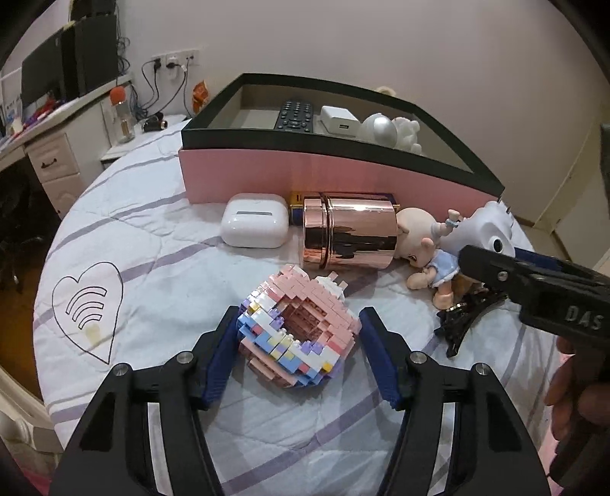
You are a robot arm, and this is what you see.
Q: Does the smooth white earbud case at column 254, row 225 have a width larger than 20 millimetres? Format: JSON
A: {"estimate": true}
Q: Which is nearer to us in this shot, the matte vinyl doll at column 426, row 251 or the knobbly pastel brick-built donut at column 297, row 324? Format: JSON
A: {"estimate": "knobbly pastel brick-built donut"}
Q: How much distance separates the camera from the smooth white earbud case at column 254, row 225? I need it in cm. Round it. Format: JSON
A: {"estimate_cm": 14}
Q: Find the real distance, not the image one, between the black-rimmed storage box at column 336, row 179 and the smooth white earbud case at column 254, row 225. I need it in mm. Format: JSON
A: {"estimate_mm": 66}
